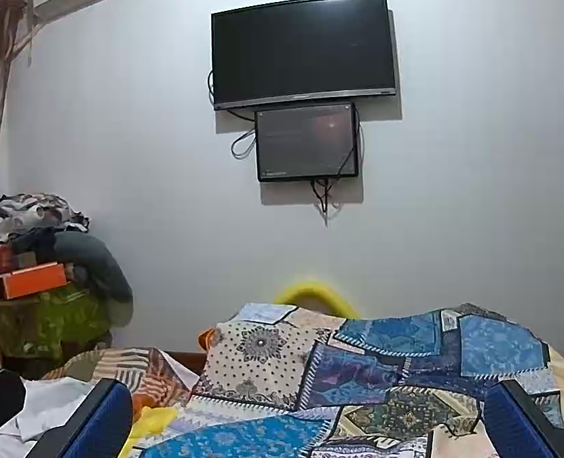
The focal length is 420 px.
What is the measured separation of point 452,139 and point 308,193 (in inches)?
24.45

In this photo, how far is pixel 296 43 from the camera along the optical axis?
5.143 feet

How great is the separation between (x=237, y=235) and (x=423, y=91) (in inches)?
38.31

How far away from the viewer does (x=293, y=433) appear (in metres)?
0.607

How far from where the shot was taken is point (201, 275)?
6.076 feet

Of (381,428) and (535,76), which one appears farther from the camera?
(535,76)

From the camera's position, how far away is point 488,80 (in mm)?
1475

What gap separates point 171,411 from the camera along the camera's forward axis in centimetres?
77.7

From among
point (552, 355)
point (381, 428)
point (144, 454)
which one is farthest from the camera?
point (552, 355)

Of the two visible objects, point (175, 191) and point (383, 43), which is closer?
point (383, 43)

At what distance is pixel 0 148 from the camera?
6.565 ft

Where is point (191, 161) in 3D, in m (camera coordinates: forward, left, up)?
(1.800, 0.395, 0.300)

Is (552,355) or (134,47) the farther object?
(134,47)

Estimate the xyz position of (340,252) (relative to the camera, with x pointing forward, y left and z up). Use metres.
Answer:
(1.700, -0.237, -0.093)

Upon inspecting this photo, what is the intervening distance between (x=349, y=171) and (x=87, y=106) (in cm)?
134.1

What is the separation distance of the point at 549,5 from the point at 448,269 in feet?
4.185

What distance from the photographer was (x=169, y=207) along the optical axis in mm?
1849

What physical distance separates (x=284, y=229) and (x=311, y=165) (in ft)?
0.986

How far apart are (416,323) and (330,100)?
0.953 meters

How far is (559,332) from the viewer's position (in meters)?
1.510

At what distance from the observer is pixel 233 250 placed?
1803 mm

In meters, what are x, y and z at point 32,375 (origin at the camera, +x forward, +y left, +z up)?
(1.620, 1.177, -0.649)

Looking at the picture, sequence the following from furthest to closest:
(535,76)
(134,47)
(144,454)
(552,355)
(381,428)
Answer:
(134,47), (535,76), (552,355), (381,428), (144,454)
